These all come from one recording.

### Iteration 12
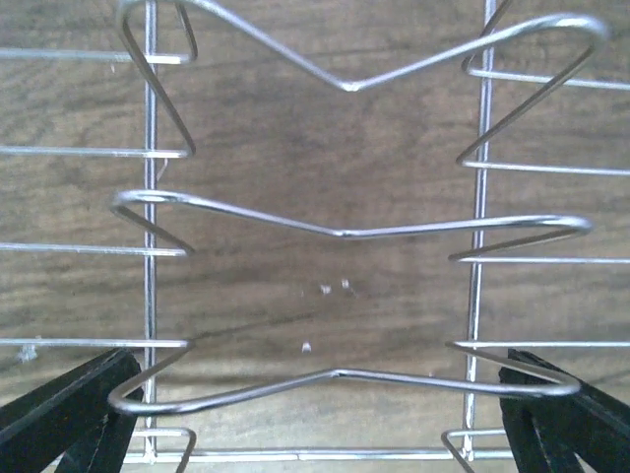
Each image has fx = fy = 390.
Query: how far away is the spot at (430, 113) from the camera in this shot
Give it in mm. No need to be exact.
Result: 168
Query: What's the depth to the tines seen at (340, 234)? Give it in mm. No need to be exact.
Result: 160

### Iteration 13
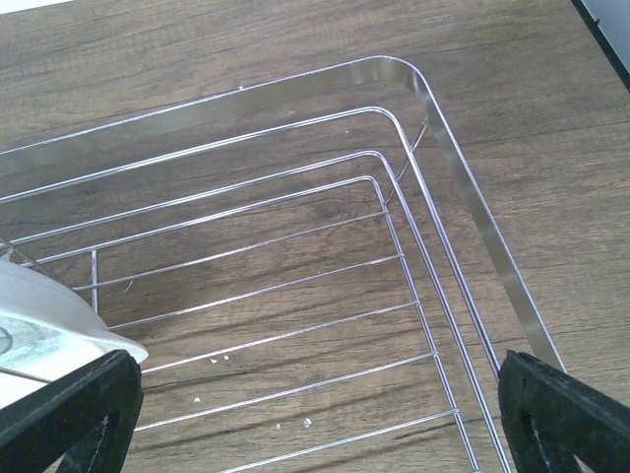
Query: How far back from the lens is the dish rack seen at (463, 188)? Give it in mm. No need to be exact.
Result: 164

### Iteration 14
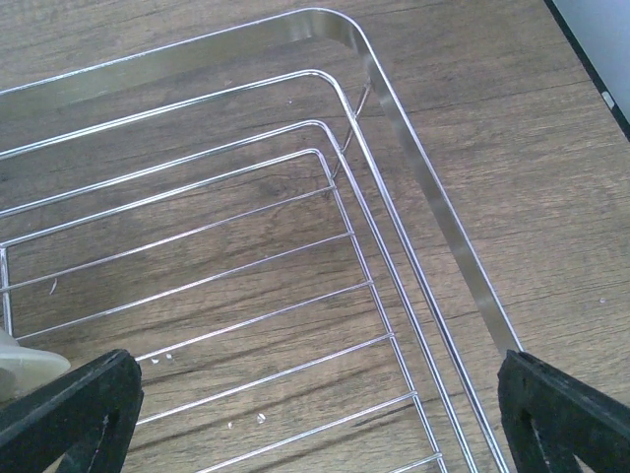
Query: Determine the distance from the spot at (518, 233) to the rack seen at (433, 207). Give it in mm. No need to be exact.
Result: 134
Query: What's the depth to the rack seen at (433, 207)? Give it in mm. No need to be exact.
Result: 141
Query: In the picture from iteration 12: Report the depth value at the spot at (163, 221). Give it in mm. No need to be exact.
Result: 156

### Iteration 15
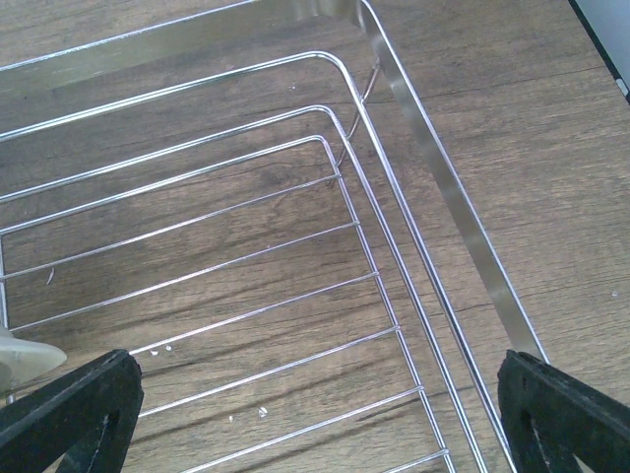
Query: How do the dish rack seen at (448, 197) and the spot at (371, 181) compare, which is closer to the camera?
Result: dish rack seen at (448, 197)
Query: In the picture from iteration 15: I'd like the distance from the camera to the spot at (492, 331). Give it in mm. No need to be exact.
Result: 217
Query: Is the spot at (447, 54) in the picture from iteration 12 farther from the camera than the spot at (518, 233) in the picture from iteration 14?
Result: No.
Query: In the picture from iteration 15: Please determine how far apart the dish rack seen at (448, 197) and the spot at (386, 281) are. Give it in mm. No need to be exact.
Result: 103
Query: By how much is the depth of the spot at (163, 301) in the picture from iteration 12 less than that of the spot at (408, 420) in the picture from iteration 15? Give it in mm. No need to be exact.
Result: 51
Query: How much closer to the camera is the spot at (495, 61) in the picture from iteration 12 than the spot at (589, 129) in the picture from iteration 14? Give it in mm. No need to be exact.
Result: 94
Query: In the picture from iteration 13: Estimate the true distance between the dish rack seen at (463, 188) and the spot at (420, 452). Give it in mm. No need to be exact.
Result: 152
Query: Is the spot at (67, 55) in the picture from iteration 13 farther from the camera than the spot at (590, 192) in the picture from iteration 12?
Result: Yes.
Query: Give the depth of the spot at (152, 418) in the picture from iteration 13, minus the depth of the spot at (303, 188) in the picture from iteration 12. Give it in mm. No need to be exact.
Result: 75
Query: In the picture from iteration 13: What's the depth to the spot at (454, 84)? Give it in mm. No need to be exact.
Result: 312
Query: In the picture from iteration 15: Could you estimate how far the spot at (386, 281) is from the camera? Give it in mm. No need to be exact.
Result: 227
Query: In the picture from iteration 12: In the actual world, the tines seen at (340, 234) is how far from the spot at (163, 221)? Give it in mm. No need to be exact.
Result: 72
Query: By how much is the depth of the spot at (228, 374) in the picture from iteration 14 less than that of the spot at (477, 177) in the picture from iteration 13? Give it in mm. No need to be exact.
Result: 58
